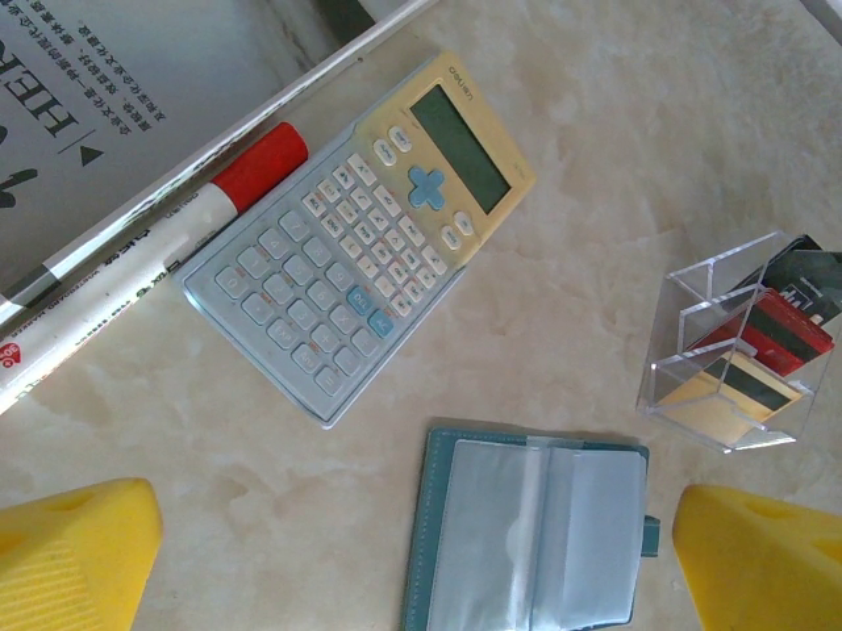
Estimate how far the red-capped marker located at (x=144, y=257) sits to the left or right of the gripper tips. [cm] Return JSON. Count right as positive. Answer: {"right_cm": -9.0}
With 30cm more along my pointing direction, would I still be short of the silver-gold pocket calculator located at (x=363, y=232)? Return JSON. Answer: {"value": false}
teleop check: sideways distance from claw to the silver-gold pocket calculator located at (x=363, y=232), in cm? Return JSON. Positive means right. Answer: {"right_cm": -2.1}
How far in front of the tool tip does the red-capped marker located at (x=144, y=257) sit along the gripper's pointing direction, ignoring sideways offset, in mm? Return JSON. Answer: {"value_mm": 92}
